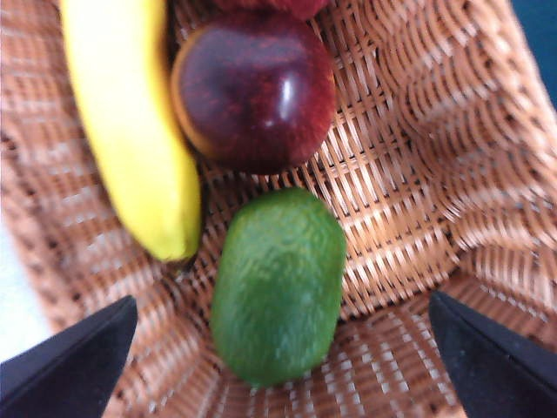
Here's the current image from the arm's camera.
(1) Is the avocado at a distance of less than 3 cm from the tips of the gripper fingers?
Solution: yep
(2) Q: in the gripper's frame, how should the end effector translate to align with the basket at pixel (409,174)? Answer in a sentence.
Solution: Slide 5.7 cm to the right and 2.1 cm up.
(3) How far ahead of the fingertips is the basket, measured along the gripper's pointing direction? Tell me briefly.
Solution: Looks like 7.5 cm.
